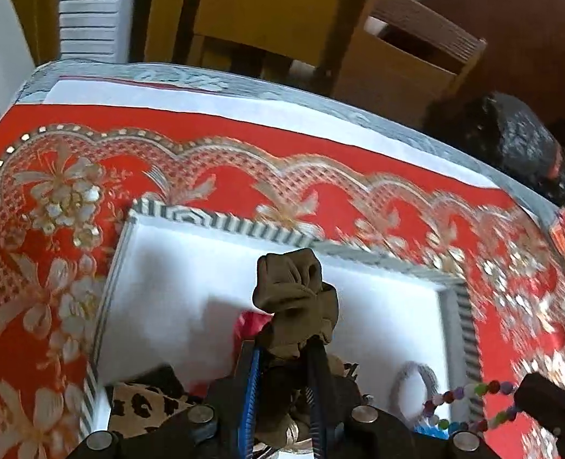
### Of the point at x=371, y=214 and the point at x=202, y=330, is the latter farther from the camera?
No

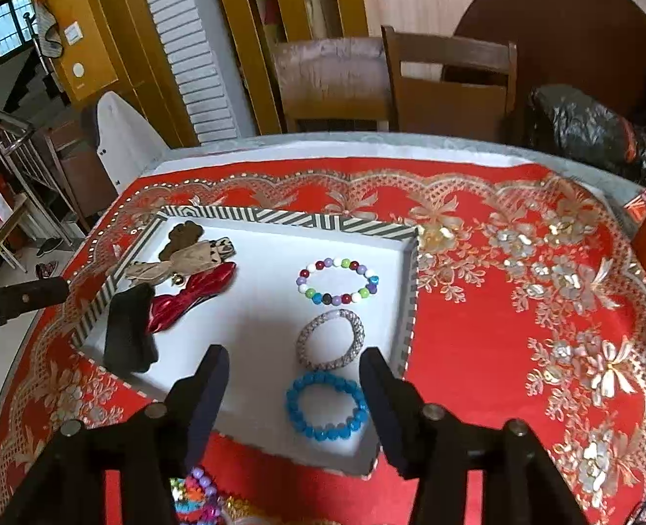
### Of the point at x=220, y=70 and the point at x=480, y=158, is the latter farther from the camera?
No

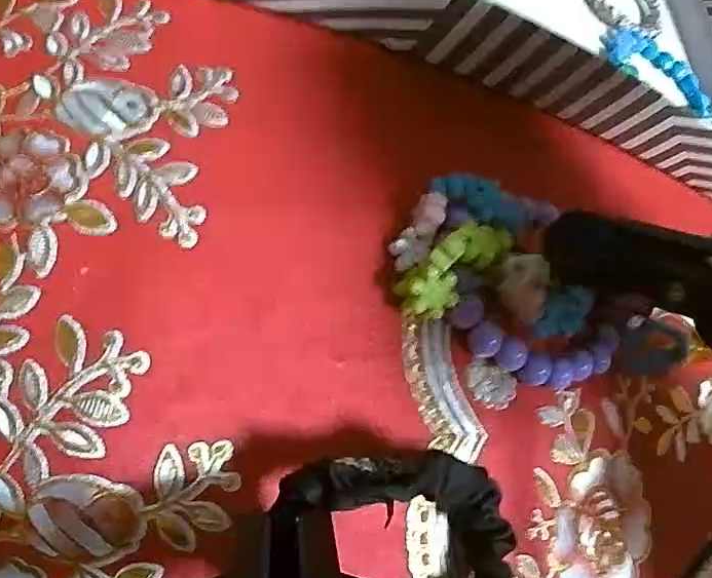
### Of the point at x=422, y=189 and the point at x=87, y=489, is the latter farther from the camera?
No

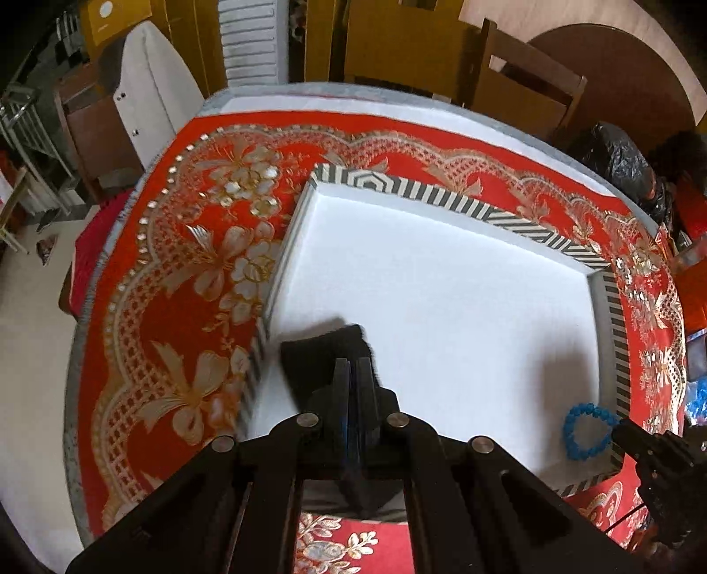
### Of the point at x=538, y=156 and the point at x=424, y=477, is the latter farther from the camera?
No

